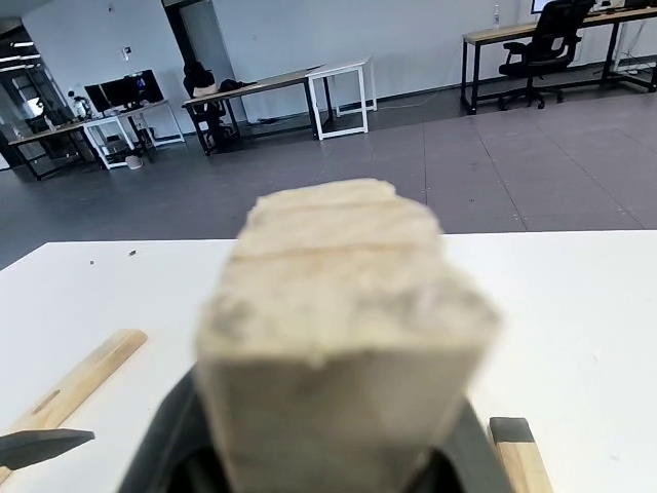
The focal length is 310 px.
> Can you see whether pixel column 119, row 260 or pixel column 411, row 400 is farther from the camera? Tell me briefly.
Pixel column 119, row 260 is further away.
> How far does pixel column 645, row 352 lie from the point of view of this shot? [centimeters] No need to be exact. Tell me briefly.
Pixel column 645, row 352 sits about 24cm away.
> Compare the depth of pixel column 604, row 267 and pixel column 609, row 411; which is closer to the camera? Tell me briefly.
Pixel column 609, row 411 is in front.
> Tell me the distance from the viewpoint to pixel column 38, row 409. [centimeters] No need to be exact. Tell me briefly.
Roughly 30cm.
